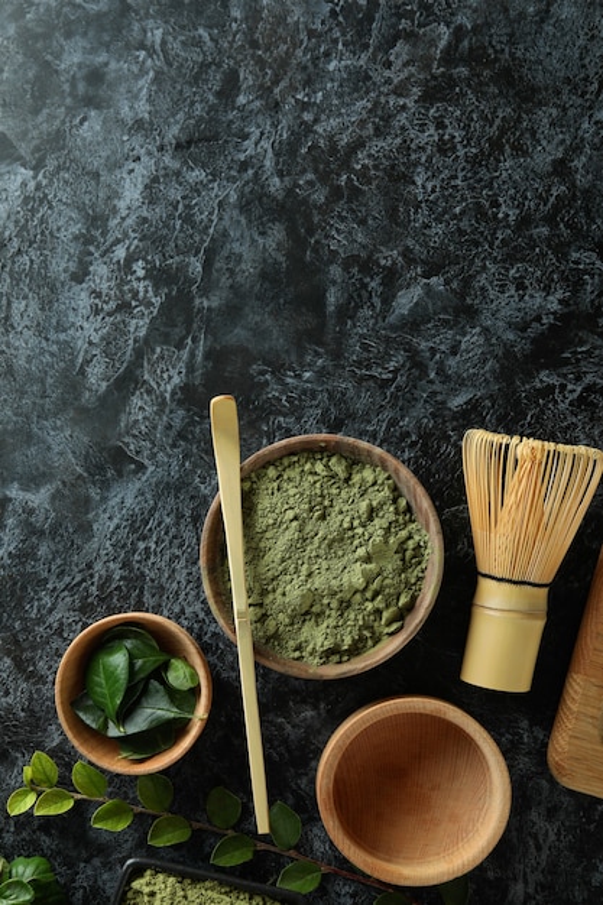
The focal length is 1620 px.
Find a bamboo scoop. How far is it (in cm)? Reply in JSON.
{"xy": [240, 592], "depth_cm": 66.1}
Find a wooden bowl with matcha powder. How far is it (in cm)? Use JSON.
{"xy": [327, 555], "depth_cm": 66.6}
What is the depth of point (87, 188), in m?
0.717
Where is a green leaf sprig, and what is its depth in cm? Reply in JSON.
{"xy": [136, 693], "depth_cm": 67.8}
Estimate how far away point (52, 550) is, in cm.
72.3
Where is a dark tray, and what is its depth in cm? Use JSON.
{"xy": [200, 875], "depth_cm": 68.8}
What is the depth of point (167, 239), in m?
0.714
